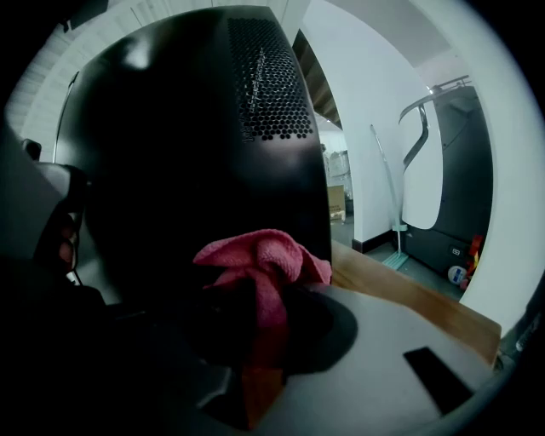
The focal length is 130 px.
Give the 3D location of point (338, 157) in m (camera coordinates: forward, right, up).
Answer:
(1.959, 1.187, 0.974)

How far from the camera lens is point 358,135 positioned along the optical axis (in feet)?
2.505

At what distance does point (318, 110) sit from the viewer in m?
2.048

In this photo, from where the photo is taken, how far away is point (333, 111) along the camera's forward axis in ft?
6.260

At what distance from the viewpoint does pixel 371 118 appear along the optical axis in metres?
0.734

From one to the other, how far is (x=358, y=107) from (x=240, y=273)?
1.294 metres

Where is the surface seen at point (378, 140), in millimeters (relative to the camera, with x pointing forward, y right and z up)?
(745, 854, 584)

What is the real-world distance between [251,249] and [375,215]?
116.1 cm

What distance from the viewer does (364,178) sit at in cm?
82.3

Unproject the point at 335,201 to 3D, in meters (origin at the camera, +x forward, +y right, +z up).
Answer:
(1.847, 1.007, 0.202)

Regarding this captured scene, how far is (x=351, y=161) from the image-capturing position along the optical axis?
86.4cm

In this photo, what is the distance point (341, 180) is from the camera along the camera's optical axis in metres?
2.014

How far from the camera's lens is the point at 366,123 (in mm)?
740

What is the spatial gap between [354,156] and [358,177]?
0.538 ft

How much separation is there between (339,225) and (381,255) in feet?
2.625

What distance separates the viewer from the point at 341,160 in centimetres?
190.7
